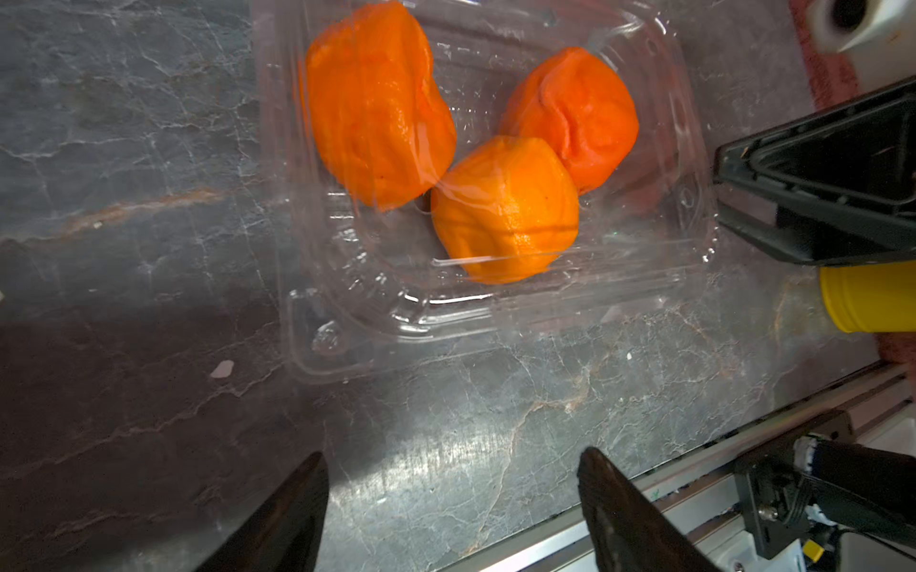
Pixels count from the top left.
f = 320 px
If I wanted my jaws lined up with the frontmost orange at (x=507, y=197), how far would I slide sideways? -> 2.3 cm to the right
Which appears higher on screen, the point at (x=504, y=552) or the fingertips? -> the fingertips
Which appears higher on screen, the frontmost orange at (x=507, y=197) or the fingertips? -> the frontmost orange at (x=507, y=197)
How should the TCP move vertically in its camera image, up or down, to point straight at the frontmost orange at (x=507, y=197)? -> up
